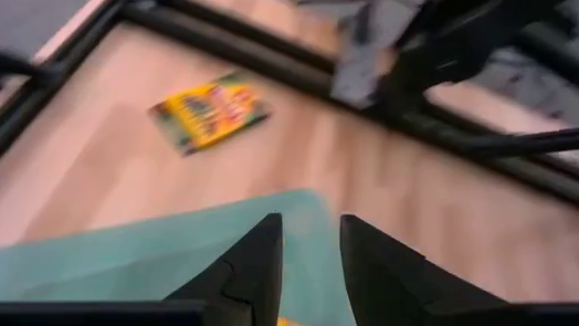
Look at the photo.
<question>For this image, is the spot at pixel (277, 105) less than 300 mm away from the camera? Yes or no?</question>
<answer>No.</answer>
<question>What depth would a depth sensor at the camera report for the spot at pixel (484, 34)? I need it in millimeters. A rough figure will do.</question>
<answer>Around 352 mm.</answer>
<question>which is nearer, the spot at pixel (252, 160) or the spot at pixel (101, 221)</question>
<answer>The spot at pixel (101, 221).</answer>
